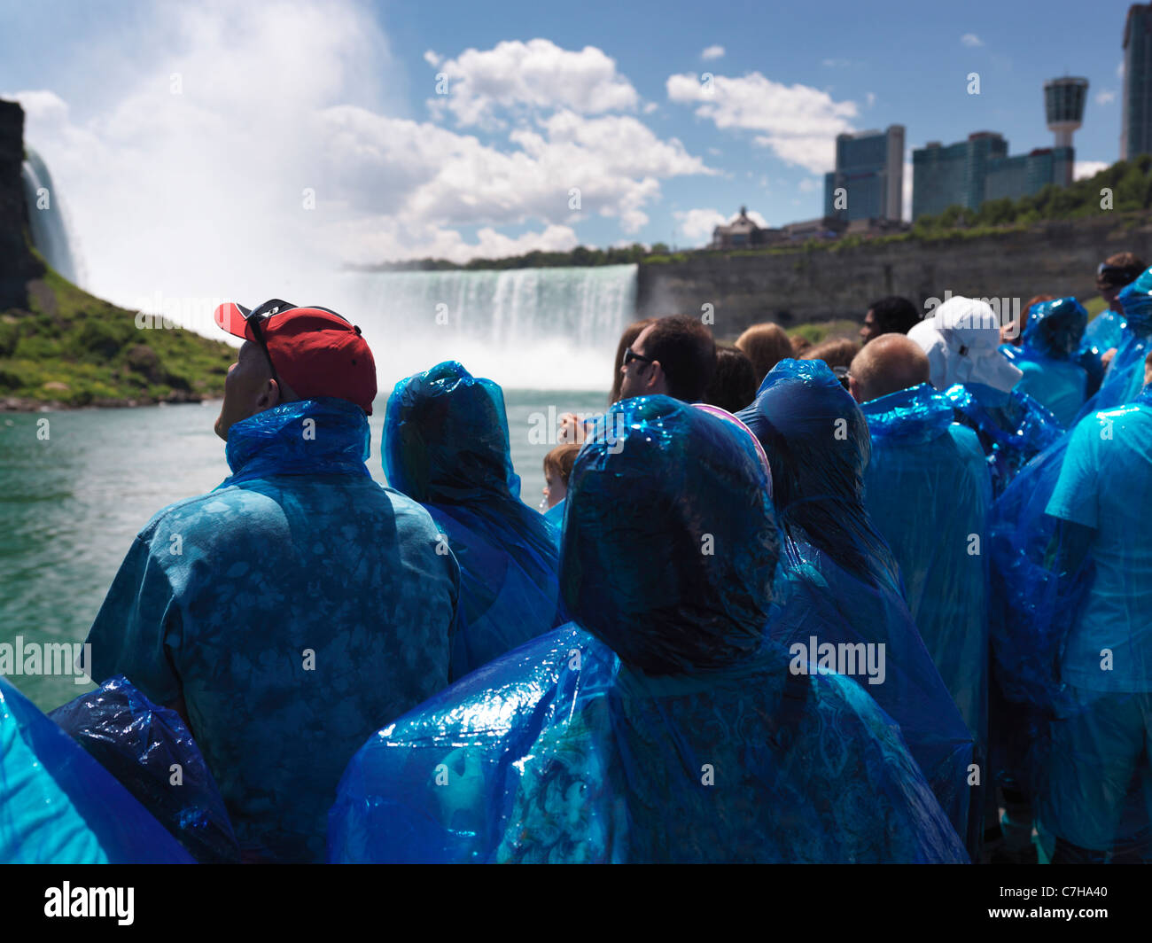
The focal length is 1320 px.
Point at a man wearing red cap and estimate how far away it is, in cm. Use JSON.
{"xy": [286, 586], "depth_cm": 186.0}
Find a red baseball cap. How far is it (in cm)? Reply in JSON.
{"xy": [307, 348], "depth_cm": 204.8}
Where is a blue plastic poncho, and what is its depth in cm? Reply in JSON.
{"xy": [648, 697], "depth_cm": 142.6}
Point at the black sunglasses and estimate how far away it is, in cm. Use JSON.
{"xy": [268, 313], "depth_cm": 213.4}
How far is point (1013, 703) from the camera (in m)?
2.940
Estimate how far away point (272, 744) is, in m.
1.856
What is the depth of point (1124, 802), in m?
2.734
